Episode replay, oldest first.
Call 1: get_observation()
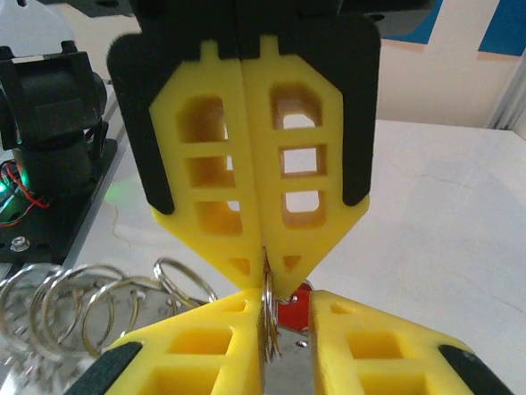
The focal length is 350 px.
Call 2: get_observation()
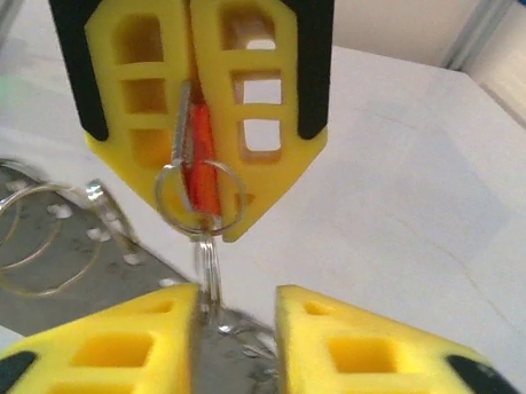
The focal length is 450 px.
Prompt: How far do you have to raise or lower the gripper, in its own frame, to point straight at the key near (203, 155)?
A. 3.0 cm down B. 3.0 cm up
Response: B

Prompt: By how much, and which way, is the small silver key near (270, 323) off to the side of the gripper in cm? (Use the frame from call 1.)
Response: 0.5 cm left

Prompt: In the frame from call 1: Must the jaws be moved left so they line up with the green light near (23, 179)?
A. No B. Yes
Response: B

